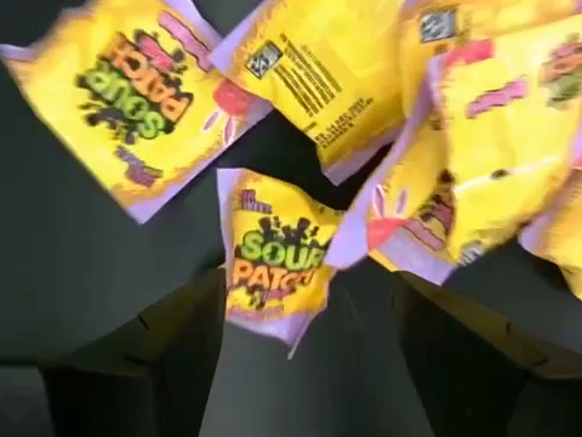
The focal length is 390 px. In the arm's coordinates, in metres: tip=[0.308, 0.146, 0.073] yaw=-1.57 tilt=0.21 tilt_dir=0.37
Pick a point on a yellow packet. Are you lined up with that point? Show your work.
Yellow packet: at (277, 257)
Spot straight below the gripper: (309, 254)
Error right in the image: about -0.012 m
Error up in the image: about -0.001 m
Image right, in the arm's axes = (cos(yaw), sin(yaw)) = (cos(-1.57), sin(-1.57)) = (0.001, -1.000)
Image up, in the arm's axes = (-sin(yaw), cos(yaw)) = (1.000, 0.001)
Move = error right * image right + error up * image up = -0.012 * (0.001, -1.000) + (-0.001) * (1.000, 0.001) = (-0.001, 0.012) m
New position = tip + move = (0.308, 0.146) + (-0.001, 0.012) = (0.307, 0.158) m
Distance to move = sqrt((-0.001)^2 + 0.012^2) = 0.012 m
Lined up (within 0.02 m)? 0.012 < 0.02, so yes
